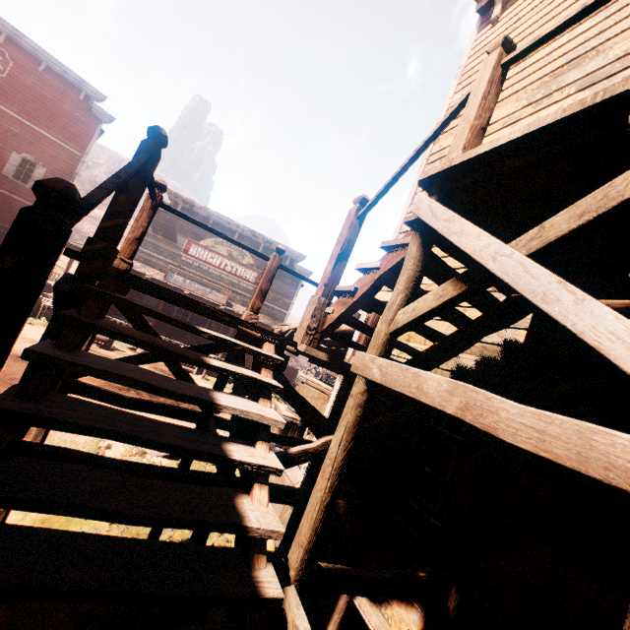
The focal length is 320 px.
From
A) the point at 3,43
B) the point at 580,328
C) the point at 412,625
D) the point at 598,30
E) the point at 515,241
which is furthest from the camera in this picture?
the point at 3,43

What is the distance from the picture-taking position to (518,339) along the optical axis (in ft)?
10.9

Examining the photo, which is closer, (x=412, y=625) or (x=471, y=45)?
(x=412, y=625)

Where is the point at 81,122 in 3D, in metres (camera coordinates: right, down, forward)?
(-14.07, -11.58, 18.95)

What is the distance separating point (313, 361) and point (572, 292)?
2348 millimetres

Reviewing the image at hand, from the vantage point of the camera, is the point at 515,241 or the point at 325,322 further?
the point at 325,322

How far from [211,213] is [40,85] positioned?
441 inches

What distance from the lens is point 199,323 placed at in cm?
1927

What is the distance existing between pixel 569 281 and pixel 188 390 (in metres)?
3.16

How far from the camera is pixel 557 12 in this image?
4758 millimetres

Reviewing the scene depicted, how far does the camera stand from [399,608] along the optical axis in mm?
3258

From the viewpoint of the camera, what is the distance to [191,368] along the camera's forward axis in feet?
52.8

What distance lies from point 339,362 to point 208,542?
3959 mm

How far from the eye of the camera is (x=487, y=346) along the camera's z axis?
3.59 m

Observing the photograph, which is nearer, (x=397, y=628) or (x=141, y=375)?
(x=141, y=375)

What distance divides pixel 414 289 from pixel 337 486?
1.36 meters

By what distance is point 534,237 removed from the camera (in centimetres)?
147

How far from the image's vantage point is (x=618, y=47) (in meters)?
3.66

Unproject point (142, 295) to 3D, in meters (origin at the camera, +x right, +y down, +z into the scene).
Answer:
(-12.52, -1.39, 22.83)

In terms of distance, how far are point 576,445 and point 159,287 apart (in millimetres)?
2626

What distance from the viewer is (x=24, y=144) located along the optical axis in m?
17.5

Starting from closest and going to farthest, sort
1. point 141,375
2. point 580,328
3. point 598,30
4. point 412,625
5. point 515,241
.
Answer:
point 580,328 → point 515,241 → point 141,375 → point 412,625 → point 598,30

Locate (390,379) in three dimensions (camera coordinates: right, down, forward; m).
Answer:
(0.43, 0.37, 1.80)
